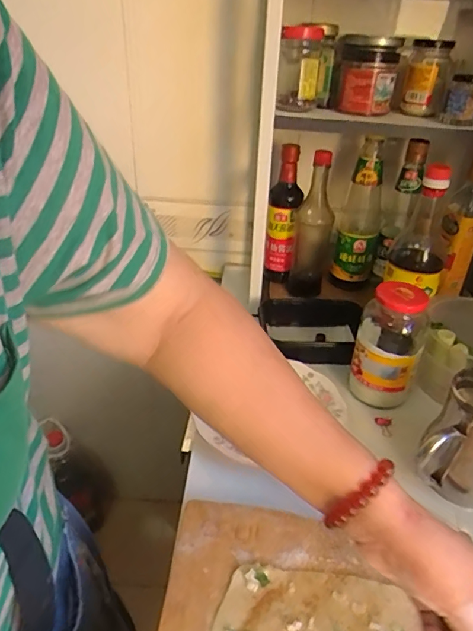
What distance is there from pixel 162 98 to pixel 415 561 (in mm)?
816

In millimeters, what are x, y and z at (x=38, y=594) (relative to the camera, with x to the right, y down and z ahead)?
(-141, 199, 338)

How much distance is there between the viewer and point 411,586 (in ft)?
1.022

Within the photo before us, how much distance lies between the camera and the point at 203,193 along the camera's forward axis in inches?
36.45

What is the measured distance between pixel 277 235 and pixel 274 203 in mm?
56

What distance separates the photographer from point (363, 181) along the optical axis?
792mm

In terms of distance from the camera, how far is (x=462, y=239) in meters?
0.766

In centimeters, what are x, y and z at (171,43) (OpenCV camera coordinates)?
(-11.2, -46.5, 81.1)

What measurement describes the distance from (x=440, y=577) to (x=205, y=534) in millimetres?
242

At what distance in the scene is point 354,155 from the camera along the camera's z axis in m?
0.884

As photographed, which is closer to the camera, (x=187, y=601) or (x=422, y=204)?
(x=187, y=601)

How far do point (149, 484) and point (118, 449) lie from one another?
13.0cm

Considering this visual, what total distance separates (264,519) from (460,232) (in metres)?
0.543

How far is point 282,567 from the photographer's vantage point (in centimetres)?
45.1

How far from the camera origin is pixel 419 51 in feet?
2.403

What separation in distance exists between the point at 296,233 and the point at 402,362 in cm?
31.7

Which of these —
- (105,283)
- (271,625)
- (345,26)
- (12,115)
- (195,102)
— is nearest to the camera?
(12,115)

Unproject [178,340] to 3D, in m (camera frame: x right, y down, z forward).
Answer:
(-0.042, 0.018, 0.344)

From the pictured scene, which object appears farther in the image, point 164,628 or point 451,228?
point 451,228

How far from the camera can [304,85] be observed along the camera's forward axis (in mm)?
713

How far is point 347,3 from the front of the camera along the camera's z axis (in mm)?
728

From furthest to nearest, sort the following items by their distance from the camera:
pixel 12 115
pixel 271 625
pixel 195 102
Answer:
pixel 195 102
pixel 271 625
pixel 12 115

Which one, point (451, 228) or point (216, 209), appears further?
point (216, 209)
